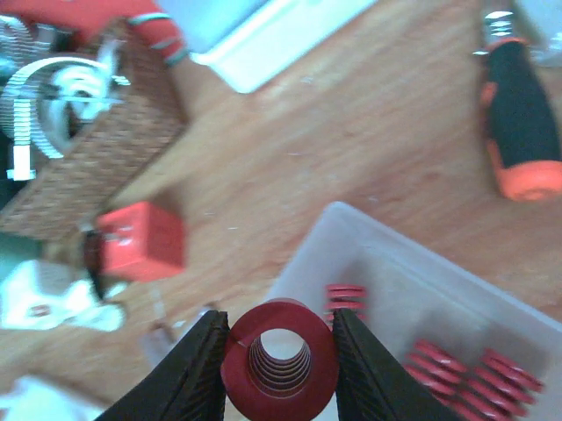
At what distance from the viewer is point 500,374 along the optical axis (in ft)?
0.579

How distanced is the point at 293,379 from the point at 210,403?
2.4 cm

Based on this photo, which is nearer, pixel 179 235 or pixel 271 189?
pixel 271 189

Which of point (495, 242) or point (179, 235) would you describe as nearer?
point (495, 242)

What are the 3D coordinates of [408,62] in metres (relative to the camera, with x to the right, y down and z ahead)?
(0.116, -0.130, 0.302)

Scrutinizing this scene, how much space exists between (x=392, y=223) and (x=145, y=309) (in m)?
0.261

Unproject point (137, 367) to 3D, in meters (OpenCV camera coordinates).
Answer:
(-0.138, 0.156, 0.332)

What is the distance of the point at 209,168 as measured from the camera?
37.7 centimetres

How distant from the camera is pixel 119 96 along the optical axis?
0.340 metres

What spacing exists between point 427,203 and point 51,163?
37.8 cm

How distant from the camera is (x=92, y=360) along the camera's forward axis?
1.196 ft

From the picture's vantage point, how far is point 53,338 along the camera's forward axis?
1.342 feet

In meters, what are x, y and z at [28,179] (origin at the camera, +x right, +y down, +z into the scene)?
(-0.292, -0.034, 0.394)

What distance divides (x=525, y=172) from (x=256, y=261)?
0.686 ft

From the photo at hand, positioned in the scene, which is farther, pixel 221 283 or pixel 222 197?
pixel 222 197

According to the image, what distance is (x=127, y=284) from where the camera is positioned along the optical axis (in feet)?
1.238

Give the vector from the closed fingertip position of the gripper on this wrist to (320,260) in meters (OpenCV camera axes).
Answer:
(0.026, 0.001, 0.127)

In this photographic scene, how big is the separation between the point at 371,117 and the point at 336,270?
0.142 m

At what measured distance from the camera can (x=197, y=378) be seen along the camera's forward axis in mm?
64

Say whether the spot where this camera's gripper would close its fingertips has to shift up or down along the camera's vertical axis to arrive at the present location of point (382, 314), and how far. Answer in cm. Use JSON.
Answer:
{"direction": "down", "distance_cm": 4.2}

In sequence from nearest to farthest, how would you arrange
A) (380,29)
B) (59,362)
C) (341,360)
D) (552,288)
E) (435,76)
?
1. (341,360)
2. (552,288)
3. (435,76)
4. (380,29)
5. (59,362)

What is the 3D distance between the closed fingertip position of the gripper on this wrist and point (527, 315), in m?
0.124

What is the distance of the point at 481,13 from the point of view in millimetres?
284

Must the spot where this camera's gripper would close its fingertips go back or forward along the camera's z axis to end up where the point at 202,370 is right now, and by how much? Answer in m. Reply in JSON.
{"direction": "back", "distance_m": 0.029}

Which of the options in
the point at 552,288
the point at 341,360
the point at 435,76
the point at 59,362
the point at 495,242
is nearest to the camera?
the point at 341,360

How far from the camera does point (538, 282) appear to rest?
205 mm

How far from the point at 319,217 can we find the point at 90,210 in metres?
0.312
